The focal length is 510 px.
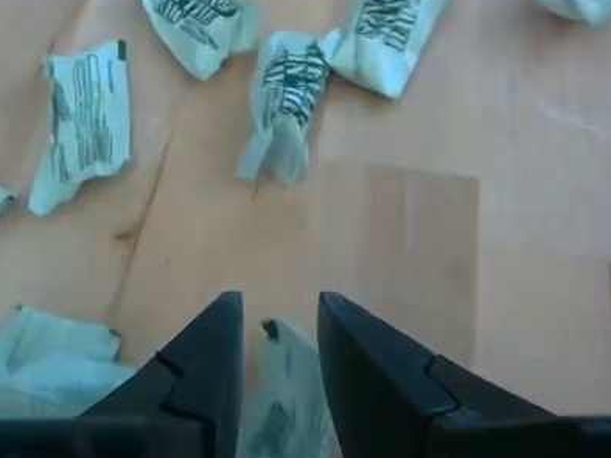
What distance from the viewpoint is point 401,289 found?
128 millimetres

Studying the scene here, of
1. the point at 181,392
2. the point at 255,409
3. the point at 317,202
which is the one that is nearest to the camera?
the point at 181,392

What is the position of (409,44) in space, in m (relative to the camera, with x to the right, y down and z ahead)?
(0.030, -0.054, 0.153)

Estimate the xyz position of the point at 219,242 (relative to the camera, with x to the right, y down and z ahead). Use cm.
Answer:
(-2.3, 0.4, 13.4)

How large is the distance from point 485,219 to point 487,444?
0.305 ft

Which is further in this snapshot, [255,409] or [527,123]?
[527,123]

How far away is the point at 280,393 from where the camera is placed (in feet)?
0.370

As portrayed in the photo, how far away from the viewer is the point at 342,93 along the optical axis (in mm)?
152

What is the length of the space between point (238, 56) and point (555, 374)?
122 millimetres

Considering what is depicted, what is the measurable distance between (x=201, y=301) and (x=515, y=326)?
0.247ft

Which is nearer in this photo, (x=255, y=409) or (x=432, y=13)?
(x=255, y=409)

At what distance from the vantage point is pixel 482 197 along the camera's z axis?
138 mm

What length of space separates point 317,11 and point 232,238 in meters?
0.083

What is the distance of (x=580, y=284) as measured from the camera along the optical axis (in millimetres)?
128

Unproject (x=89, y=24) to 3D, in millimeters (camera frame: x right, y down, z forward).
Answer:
(-75, -72, 169)

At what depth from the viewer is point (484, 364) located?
12.1 centimetres

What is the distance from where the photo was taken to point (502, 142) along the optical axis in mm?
145

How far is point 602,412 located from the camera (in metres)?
0.116

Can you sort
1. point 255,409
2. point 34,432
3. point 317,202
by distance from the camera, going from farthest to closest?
point 317,202
point 255,409
point 34,432

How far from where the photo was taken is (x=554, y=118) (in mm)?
147

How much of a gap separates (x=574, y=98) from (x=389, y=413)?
4.64 inches

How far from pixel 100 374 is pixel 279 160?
72 mm

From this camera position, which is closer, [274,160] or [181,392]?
[181,392]
